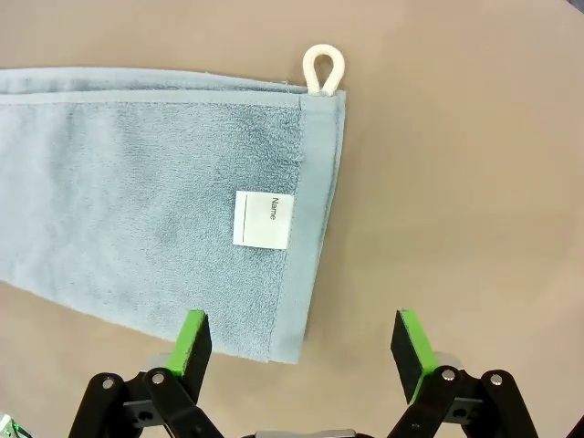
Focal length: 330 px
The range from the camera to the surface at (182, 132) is 183 mm.
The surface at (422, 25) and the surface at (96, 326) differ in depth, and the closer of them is the surface at (422, 25).
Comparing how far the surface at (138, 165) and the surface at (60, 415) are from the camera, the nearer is the surface at (138, 165).
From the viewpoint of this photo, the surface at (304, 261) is 200 mm away.
